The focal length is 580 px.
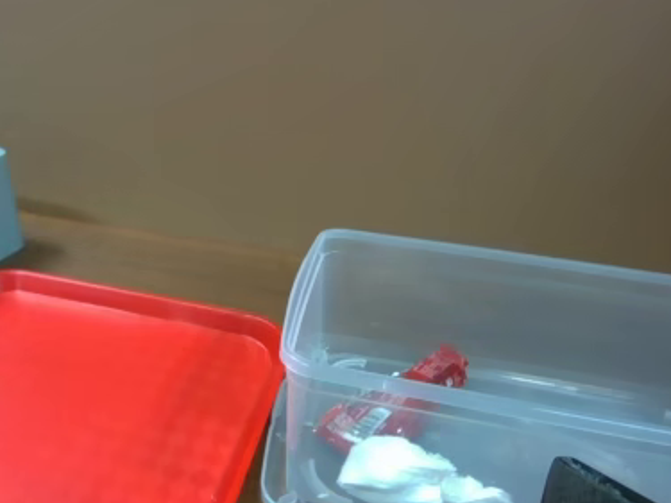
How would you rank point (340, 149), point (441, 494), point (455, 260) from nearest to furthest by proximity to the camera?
point (441, 494) < point (455, 260) < point (340, 149)

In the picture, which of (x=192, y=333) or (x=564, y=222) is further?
(x=564, y=222)

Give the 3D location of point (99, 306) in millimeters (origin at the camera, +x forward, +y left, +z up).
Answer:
(479, 204, -48)

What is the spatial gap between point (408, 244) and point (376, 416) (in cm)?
17.1

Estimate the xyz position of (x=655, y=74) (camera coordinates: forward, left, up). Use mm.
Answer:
(535, -271, 151)

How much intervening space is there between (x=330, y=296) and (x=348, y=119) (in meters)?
0.220

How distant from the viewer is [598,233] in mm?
596

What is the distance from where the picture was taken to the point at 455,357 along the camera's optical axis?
0.431m

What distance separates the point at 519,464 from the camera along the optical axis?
0.278 m

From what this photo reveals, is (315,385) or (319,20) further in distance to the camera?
(319,20)

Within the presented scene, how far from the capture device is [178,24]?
1.858 feet

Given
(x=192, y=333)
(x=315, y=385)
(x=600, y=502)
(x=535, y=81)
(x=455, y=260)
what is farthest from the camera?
(x=535, y=81)

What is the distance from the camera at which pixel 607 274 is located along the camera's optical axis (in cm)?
41.9

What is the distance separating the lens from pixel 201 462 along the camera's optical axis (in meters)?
0.335

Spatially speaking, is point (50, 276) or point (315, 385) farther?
point (50, 276)

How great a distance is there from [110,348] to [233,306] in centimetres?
12.3

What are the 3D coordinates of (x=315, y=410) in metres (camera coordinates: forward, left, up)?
(0.285, 0.010, -0.079)

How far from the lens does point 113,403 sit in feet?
1.215

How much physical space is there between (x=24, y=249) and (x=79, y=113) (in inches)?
6.40

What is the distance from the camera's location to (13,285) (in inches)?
19.07

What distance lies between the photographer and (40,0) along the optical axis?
572 mm

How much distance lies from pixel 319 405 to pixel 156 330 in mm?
222

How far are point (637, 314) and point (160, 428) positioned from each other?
334 mm
